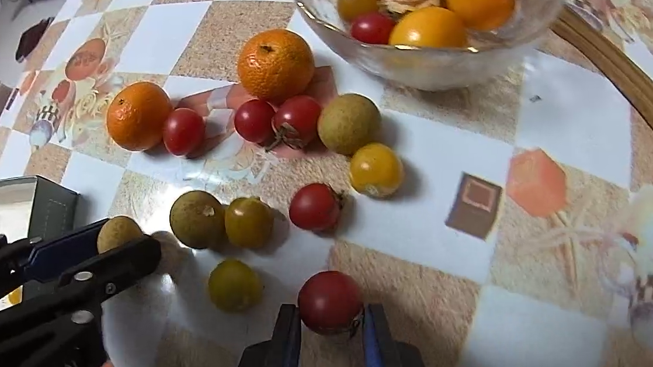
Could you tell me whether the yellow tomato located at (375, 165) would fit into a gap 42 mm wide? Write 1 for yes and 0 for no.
1

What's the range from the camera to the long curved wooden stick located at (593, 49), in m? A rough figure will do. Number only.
0.14

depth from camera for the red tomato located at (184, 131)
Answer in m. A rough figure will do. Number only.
0.16

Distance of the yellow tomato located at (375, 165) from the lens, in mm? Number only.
136

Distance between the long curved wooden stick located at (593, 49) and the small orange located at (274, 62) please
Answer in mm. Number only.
168

